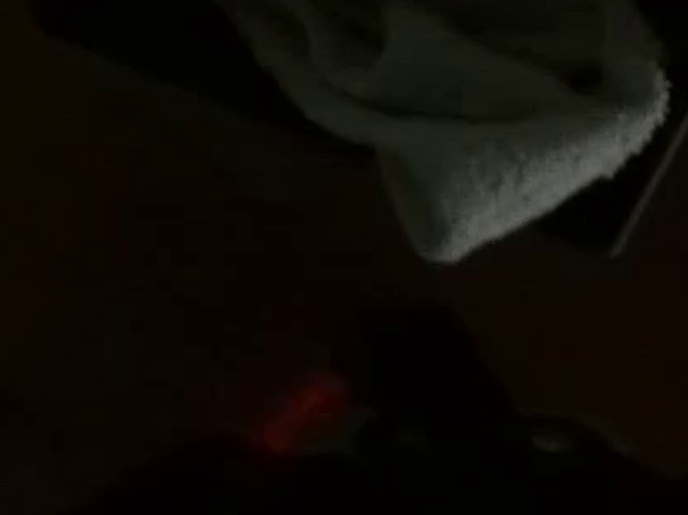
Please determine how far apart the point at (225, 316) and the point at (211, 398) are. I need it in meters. Around 0.032 meters.
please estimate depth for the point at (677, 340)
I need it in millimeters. Around 415 millimeters.
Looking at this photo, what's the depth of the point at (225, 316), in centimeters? Around 41.5 centimeters.
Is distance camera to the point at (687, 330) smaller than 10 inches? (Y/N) N.
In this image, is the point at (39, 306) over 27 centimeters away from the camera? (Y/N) Y.
